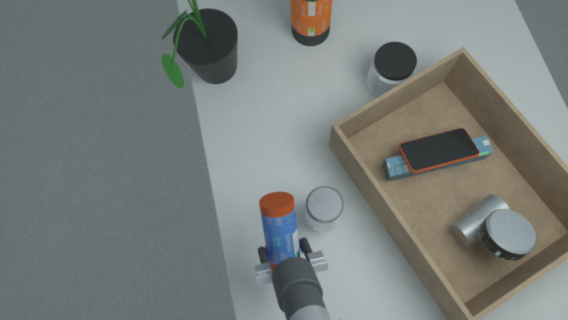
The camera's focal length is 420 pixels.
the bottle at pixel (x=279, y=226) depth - 0.656 metres.
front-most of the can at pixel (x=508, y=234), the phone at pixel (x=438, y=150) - The can.
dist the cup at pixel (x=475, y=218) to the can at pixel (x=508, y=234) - 0.072 metres.
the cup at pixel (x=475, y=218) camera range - 0.770 metres.
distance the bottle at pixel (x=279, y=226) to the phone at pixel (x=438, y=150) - 0.365 metres.
